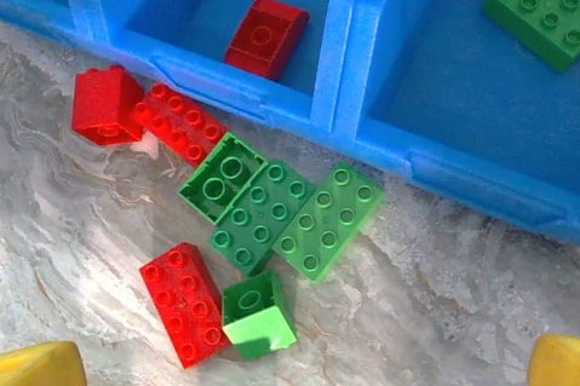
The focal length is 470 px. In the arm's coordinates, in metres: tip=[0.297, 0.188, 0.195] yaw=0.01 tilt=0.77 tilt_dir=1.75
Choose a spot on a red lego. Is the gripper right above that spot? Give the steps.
Red lego: at (268, 35)
Going straight down, the gripper lands at: (359, 347)
Error right in the image ≈ -0.044 m
Error up in the image ≈ 0.186 m
Image right, in the arm's axes = (cos(yaw), sin(yaw)) = (cos(0.01), sin(0.01)) = (1.000, 0.010)
Image up, in the arm's axes = (-sin(yaw), cos(yaw)) = (-0.010, 1.000)
Move = error right × image right + error up × image up = -0.044 × (1.000, 0.010) + 0.186 × (-0.010, 1.000) = (-0.046, 0.186) m
Goal = tip + move = (0.297, 0.188) + (-0.046, 0.186) = (0.251, 0.374) m
Distance to move = √((-0.046)² + 0.186²) = 0.192 m
Lined up (within 0.02 m)? 0.192 ≥ 0.02, so no
